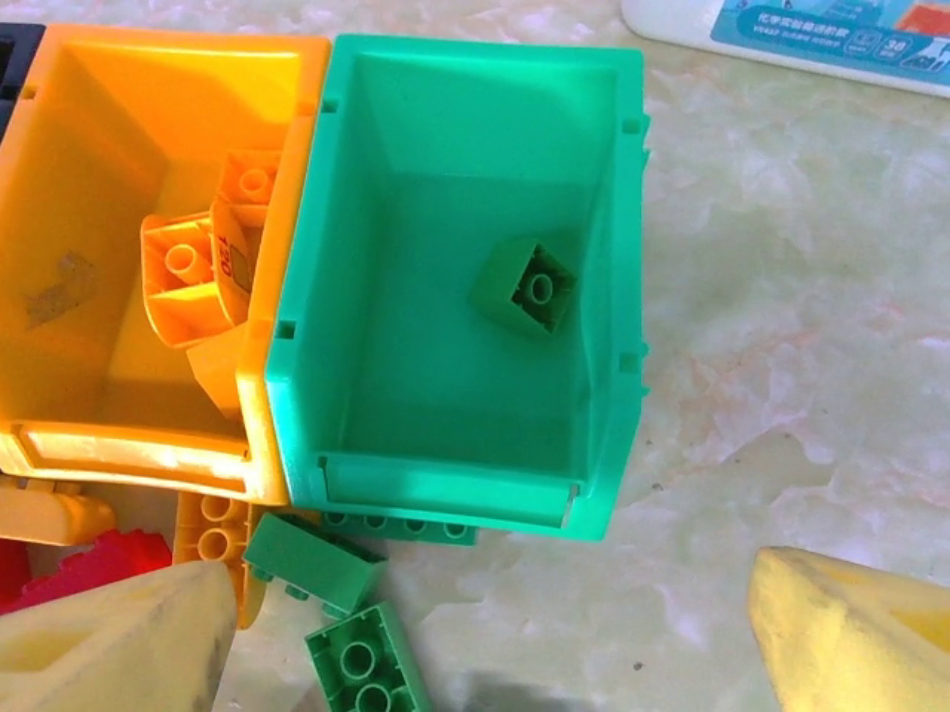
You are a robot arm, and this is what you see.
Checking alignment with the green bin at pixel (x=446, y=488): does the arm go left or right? Left
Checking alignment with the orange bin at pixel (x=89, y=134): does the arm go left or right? Left
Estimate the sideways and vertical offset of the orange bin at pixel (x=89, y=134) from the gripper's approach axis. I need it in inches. Left 6.8in, up 2.2in
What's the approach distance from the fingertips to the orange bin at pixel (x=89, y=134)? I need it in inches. Approximately 7.8in
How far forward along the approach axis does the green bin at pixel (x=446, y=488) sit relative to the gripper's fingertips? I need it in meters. Approximately 0.106m
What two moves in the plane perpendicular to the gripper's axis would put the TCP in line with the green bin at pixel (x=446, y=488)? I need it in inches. Left 0.6in, down 2.5in
